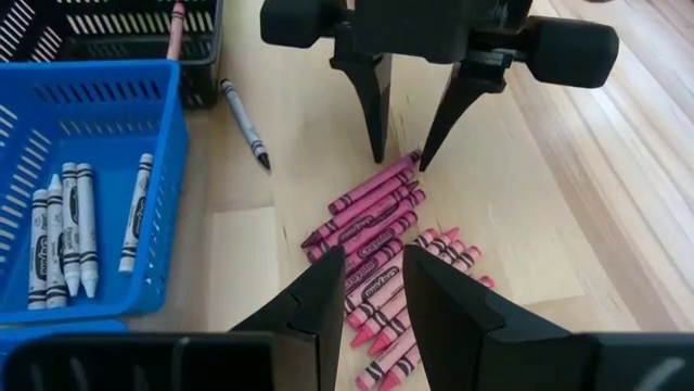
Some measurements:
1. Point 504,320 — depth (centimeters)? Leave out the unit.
6.2
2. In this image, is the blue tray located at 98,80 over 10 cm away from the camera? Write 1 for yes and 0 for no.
1
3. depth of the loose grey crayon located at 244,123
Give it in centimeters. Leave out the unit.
25.8
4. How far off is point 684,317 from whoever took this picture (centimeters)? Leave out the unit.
20.9
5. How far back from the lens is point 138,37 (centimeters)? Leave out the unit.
30.3
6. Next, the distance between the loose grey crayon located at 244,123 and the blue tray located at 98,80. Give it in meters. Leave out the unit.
0.092
